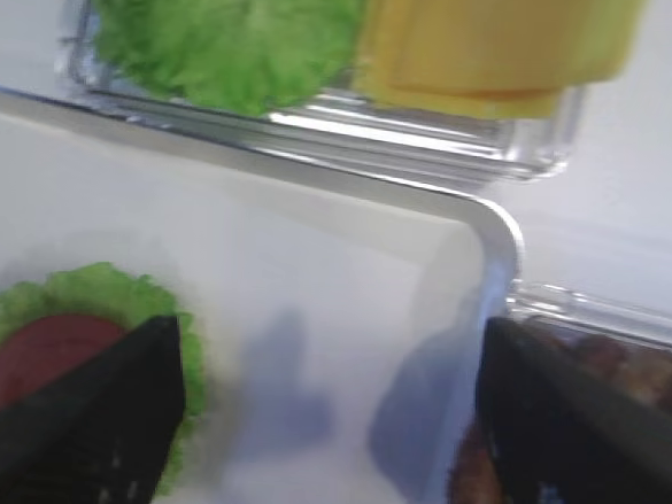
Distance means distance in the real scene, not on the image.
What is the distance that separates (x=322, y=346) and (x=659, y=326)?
0.505 feet

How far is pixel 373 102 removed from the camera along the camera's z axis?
243mm

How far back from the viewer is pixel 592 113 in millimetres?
266

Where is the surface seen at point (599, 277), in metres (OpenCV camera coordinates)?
(0.124, 0.012, 0.267)

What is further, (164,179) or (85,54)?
(164,179)

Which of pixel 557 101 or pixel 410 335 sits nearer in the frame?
pixel 557 101

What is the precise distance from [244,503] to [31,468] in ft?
0.785

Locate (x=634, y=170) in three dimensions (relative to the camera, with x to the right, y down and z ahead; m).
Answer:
(0.140, -0.038, 0.265)

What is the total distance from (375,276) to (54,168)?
0.558ft

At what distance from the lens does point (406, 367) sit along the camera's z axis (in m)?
0.274

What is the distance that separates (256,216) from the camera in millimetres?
278

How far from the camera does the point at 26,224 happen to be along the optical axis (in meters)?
0.284

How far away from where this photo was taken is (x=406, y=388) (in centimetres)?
27.4

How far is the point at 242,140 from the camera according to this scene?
0.254 metres

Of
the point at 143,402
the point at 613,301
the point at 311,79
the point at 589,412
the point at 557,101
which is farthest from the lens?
the point at 613,301

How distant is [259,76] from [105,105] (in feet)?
0.250

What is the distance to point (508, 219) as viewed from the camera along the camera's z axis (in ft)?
0.814

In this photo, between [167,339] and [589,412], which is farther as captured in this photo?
[167,339]

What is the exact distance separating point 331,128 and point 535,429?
0.179 meters

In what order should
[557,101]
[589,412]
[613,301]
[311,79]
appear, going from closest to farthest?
[589,412]
[557,101]
[311,79]
[613,301]

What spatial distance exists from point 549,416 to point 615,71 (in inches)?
5.61

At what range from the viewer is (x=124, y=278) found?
0.258 metres

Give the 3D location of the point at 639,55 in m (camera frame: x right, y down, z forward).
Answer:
(0.141, -0.092, 0.263)
